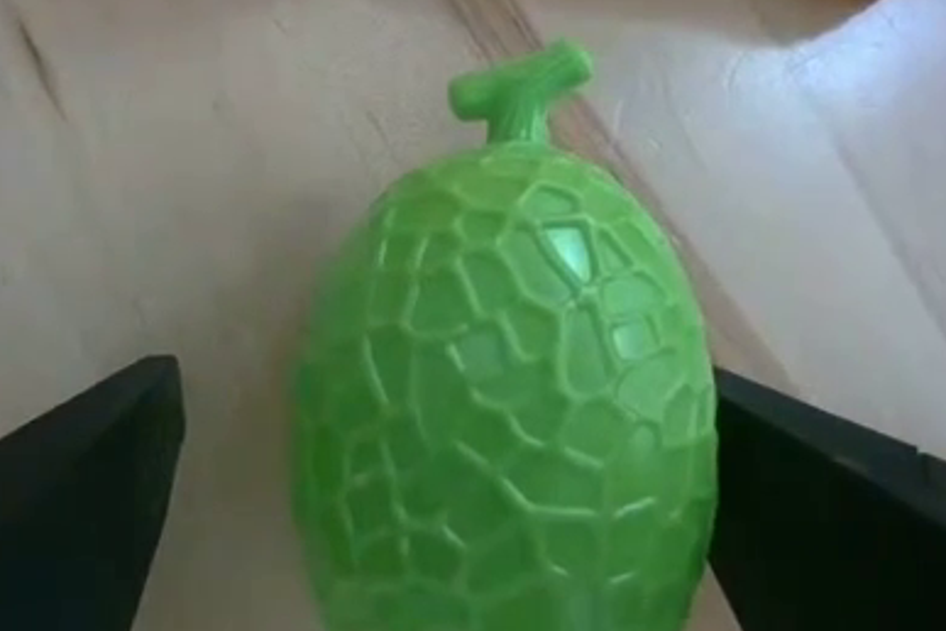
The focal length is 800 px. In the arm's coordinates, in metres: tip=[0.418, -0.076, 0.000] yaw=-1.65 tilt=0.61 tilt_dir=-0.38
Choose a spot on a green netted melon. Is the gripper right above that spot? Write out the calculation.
Green netted melon: at (504, 426)
Going straight down, the gripper lands at: (441, 390)
Gap right in the image ≈ -0.005 m, ignoring height (the point only appears right of the landing spot because of the viewpoint)
Gap up in the image ≈ -0.004 m
Image right, in the arm's axes = (cos(yaw), sin(yaw)) = (cos(-1.65), sin(-1.65)) = (-0.079, -0.997)
Image up, in the arm's axes = (-sin(yaw), cos(yaw)) = (0.997, -0.079)
Move = gap right × image right + gap up × image up = -0.005 × (-0.079, -0.997) + (-0.004) × (0.997, -0.079) = (-0.004, 0.005) m
New position = tip + move = (0.418, -0.076) + (-0.004, 0.005) = (0.414, -0.071) m
Distance to move = √((-0.004)² + 0.005²) = 0.006 m
Lined up (within 0.02 m)? 0.006 < 0.02, so yes
